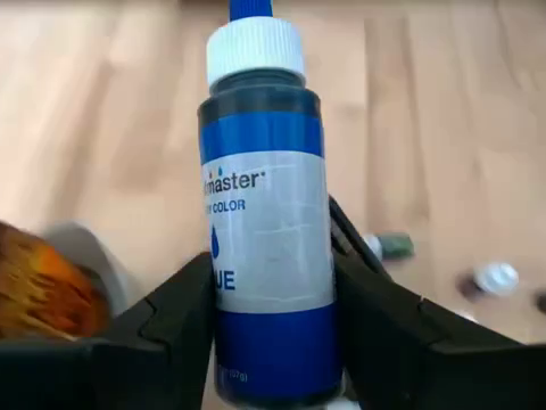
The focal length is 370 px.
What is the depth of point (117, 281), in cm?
28.9
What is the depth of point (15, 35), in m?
0.438
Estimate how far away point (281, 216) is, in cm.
8.4
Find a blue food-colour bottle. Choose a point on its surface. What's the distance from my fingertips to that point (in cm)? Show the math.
Where the fingertips would meet: pixel (273, 272), depth: about 11.0 cm
Blue food-colour bottle: pixel (278, 371), depth: about 8.1 cm
Forward = object depth - fingertip depth = 8.1 - 11.0 = -2.9 cm
Right of the fingertips: about -0.2 cm
Down from the fingertips: about 1.7 cm
Straight-line distance = sqrt(forward^2 + right^2 + down^2) = sqrt((-2.9)^2 + (-0.2)^2 + 1.7^2) = 3.4 cm
